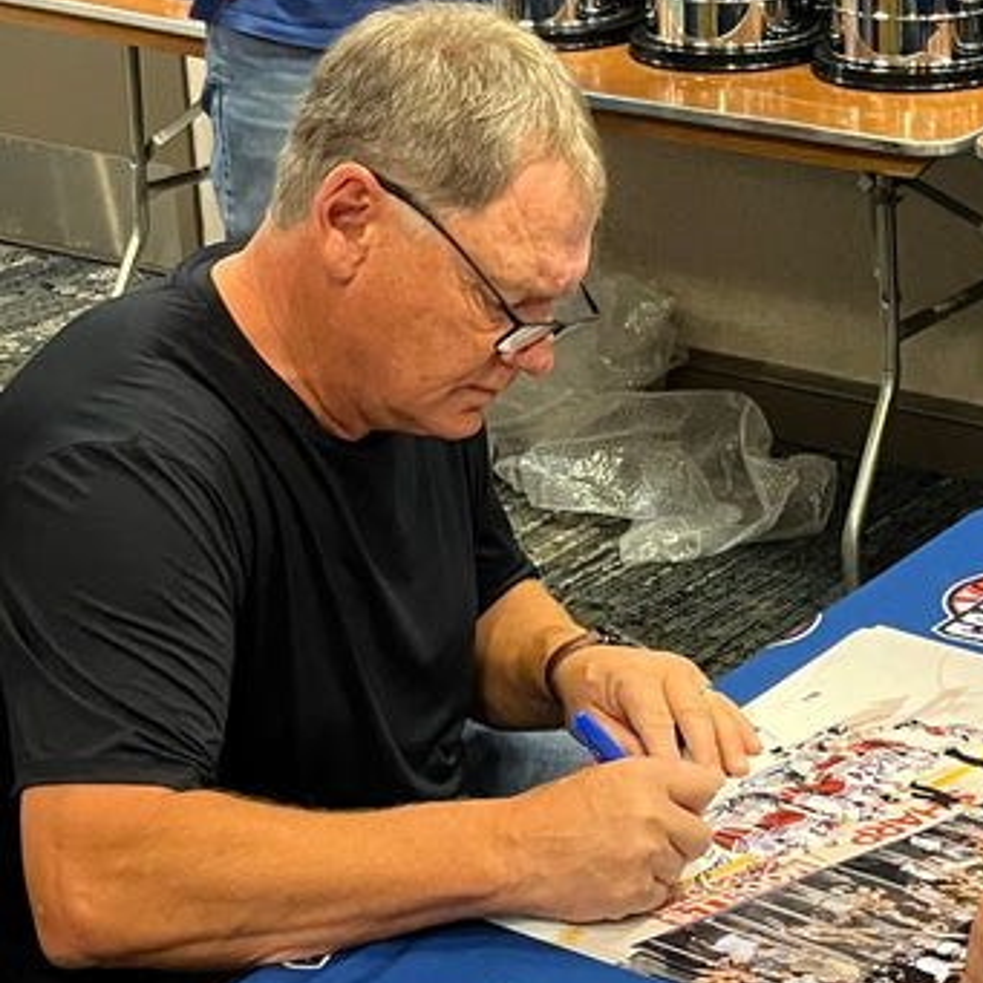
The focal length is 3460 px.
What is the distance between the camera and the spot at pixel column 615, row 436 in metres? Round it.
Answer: 4.7 meters
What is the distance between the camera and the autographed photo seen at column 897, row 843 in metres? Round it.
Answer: 2.4 meters
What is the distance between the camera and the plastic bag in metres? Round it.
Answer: 4.7 meters
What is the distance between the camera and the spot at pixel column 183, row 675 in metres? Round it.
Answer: 2.4 meters
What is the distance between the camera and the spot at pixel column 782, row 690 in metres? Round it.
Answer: 2.6 meters
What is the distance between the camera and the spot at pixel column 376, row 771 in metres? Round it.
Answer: 2.7 meters
